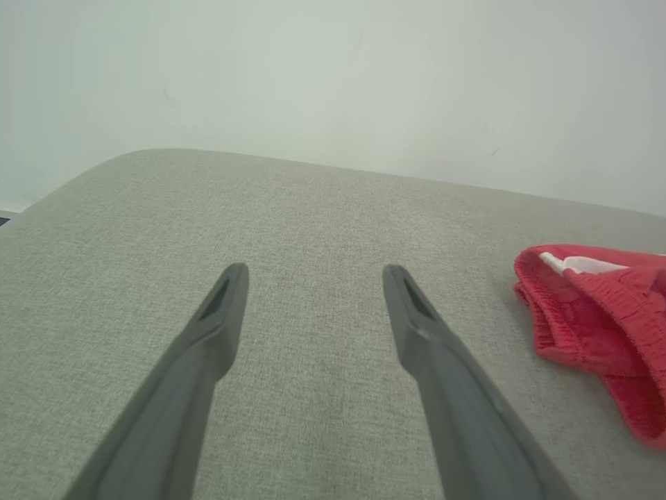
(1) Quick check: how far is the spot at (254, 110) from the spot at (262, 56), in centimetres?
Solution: Looks like 8.5 centimetres.
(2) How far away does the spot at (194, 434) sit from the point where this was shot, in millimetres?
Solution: The depth is 66 millimetres.
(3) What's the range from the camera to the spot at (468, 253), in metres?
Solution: Approximately 0.291 metres.
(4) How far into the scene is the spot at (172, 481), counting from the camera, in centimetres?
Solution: It's 5.5 centimetres away.
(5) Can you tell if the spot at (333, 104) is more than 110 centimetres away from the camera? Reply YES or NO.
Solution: NO
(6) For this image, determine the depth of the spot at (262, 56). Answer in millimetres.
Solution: 539 millimetres, roughly.
